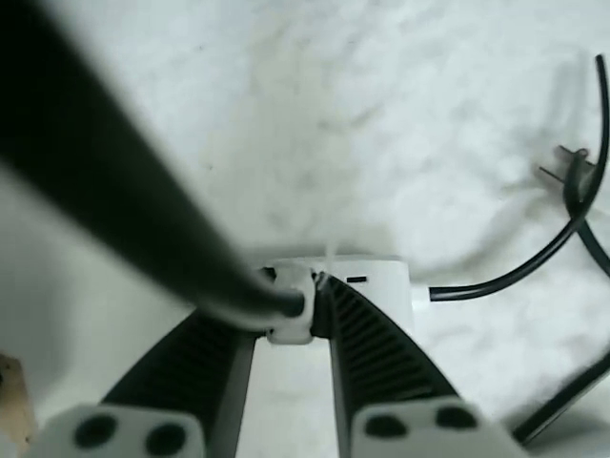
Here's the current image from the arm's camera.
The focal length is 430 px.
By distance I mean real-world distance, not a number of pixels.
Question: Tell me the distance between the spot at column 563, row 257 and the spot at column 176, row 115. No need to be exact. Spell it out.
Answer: One hundred fifty-eight millimetres.

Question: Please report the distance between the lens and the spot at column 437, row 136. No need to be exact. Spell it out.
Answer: One hundred seventy millimetres.

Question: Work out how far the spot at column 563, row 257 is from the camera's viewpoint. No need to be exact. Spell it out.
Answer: One hundred sixty-four millimetres.

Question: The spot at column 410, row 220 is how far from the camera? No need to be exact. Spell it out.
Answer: One hundred sixty-four millimetres.

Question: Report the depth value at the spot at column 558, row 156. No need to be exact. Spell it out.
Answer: One hundred seventy millimetres.

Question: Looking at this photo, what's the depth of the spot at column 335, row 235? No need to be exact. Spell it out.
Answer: One hundred sixty-three millimetres.

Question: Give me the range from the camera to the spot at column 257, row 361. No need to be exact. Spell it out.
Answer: One hundred fifty-four millimetres.

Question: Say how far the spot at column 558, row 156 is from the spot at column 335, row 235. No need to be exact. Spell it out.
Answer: Ninety-four millimetres.

